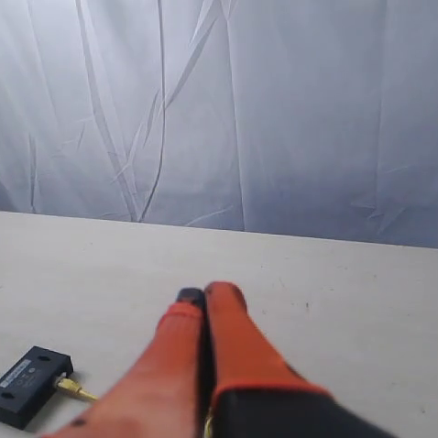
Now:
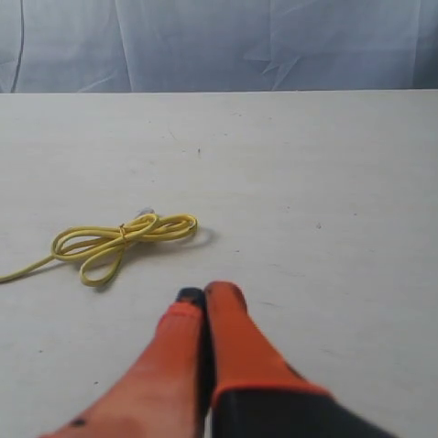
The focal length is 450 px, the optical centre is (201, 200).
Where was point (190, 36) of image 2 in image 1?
[300, 183]
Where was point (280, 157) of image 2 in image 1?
[385, 322]
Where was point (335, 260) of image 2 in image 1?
out of view
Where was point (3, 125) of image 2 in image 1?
[140, 257]
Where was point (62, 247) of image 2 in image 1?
hidden
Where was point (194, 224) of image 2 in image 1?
hidden
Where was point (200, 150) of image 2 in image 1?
[307, 304]
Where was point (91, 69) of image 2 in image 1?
[211, 202]
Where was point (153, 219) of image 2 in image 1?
hidden
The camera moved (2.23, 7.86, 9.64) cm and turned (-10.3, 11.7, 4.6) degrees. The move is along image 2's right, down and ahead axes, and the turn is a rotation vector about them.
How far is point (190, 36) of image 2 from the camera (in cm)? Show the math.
In image 1: (300, 183)
Lens distortion: small
Without the rotation = (300, 183) rotated by (10.3, -11.7, -4.6) degrees = (203, 97)
Parallax in y = 97 - 36 = 61 px
Pixels from centre = 97 - 200 = -103 px
Depth = (focal length · move down - pixels from centre · move ahead) / parallax = (450 · 7.86 - (-103) · 9.64) / 61 = (3537 - (-992.92)) / 61 = 4529.92 / 61 = 74.3 cm
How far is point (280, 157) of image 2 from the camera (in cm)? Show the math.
In image 1: (385, 322)
Lens distortion: small
Without the rotation = (385, 322) rotated by (10.3, -11.7, -4.6) degrees = (286, 223)
Parallax in y = 223 - 157 = 66 px
Pixels from centre = 223 - 200 = 23 px
Depth = (focal length · move down - pixels from centre · move ahead) / parallax = (450 · 7.86 - 23 · 9.64) / 66 = (3537 - 221.72) / 66 = 3315.28 / 66 = 50.2 cm
